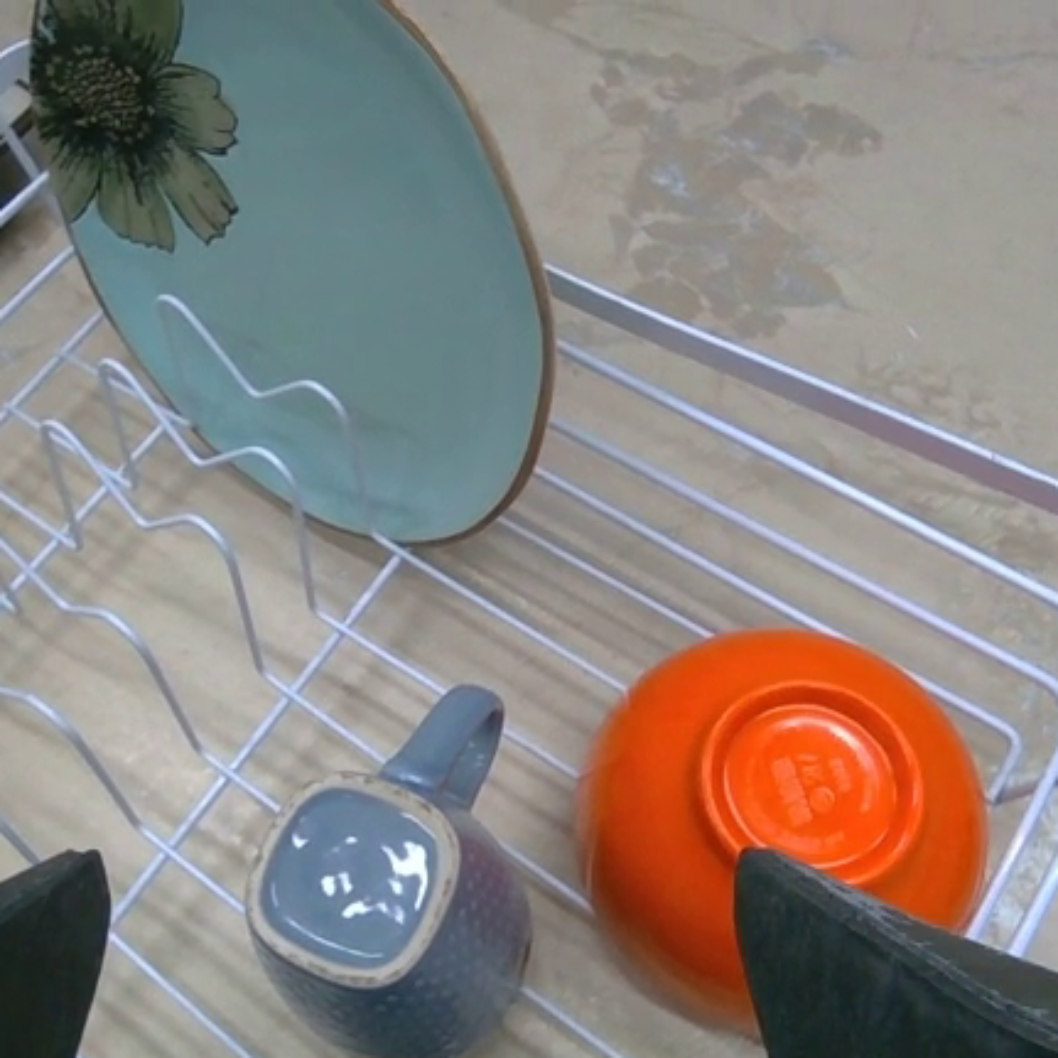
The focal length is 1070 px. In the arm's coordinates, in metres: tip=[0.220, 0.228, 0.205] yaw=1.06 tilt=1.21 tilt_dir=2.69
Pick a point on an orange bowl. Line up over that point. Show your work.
Orange bowl: pixel (776, 747)
Where the gripper would land: (487, 976)
Gap right in the picture ≈ 0.071 m
Gap up in the picture ≈ 0.050 m
Picture right, in the arm's axes = (cos(yaw), sin(yaw)) = (cos(1.06), sin(1.06)) = (0.489, 0.872)
Picture up, in the arm's axes = (-sin(yaw), cos(yaw)) = (-0.872, 0.489)
Move = gap right × picture right + gap up × picture up = 0.071 × (0.489, 0.872) + 0.050 × (-0.872, 0.489) = (-0.009, 0.086) m
Goal = tip + move = (0.220, 0.228) + (-0.009, 0.086) = (0.211, 0.314) m
Length of the move = √((-0.009)² + 0.086²) = 0.086 m
Lined up before moving (within 0.02 m)? 0.086 ≥ 0.02, so no
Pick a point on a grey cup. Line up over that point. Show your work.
Grey cup: pixel (386, 897)
Where the gripper would land: (487, 976)
Gap right in the picture ≈ -0.018 m
Gap up in the picture ≈ 0.012 m
Picture right, in the arm's axes = (cos(yaw), sin(yaw)) = (cos(1.06), sin(1.06)) = (0.489, 0.872)
Picture up, in the arm's axes = (-sin(yaw), cos(yaw)) = (-0.872, 0.489)
Move = gap right × picture right + gap up × picture up = -0.018 × (0.489, 0.872) + 0.012 × (-0.872, 0.489) = (-0.019, -0.010) m
Goal = tip + move = (0.220, 0.228) + (-0.019, -0.010) = (0.201, 0.218) m
Length of the move = √((-0.019)² + (-0.010)²) = 0.021 m
Lined up before moving (within 0.02 m)? 0.021 ≥ 0.02, so no
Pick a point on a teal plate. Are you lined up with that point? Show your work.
Teal plate: pixel (278, 177)
Where the gripper would land: (487, 976)
Gap right in the picture ≈ -0.049 m
Gap up in the picture ≈ 0.214 m
Picture right, in the arm's axes = (cos(yaw), sin(yaw)) = (cos(1.06), sin(1.06)) = (0.489, 0.872)
Picture up, in the arm's axes = (-sin(yaw), cos(yaw)) = (-0.872, 0.489)
Move = gap right × picture right + gap up × picture up = -0.049 × (0.489, 0.872) + 0.214 × (-0.872, 0.489) = (-0.211, 0.062) m
Goal = tip + move = (0.220, 0.228) + (-0.211, 0.062) = (0.009, 0.290) m
Length of the move = √((-0.211)² + 0.062²) = 0.220 m
Lined up (within 0.02 m)? 0.220 ≥ 0.02, so no
